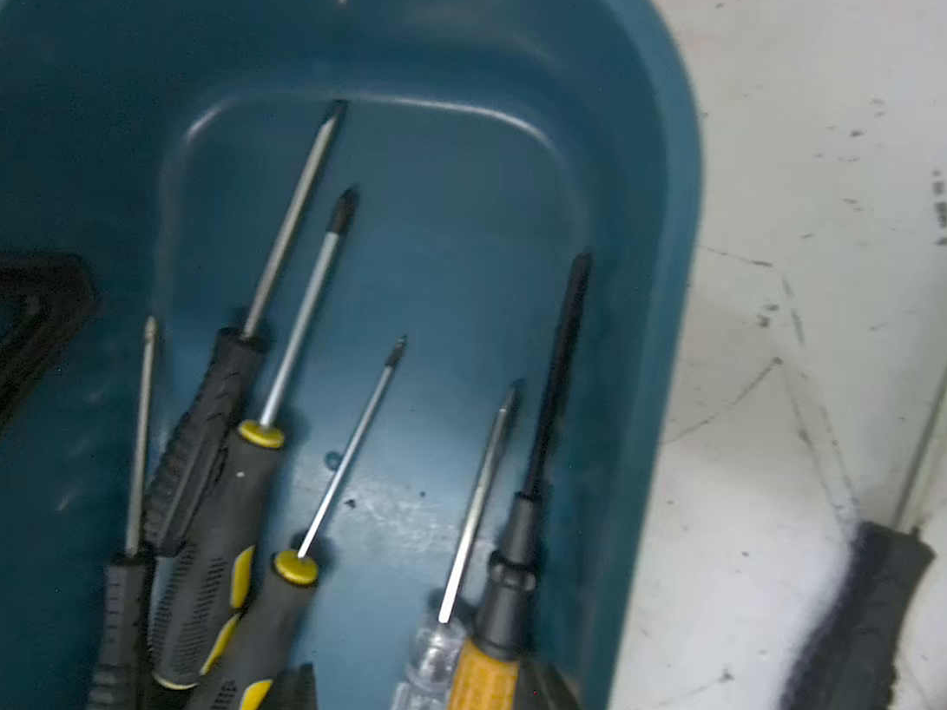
Which border of the frame, right or left, lies furthest from the thin screwdriver near 835,708? Left.
To tow the black-and-yellow screwdriver handle near 204,596 toward the nearer side edge of the picture, do you pull it right? No.
Tap the black-and-yellow screwdriver handle near 204,596 on its side nearest the thin screwdriver near 835,708. Does it scoot right or left as the camera sees it? Left.
A scan reads the image's pixels row by row starting from the top. Which does it reach first, the thin screwdriver near 835,708 or the black-and-yellow screwdriver handle near 204,596? The black-and-yellow screwdriver handle.
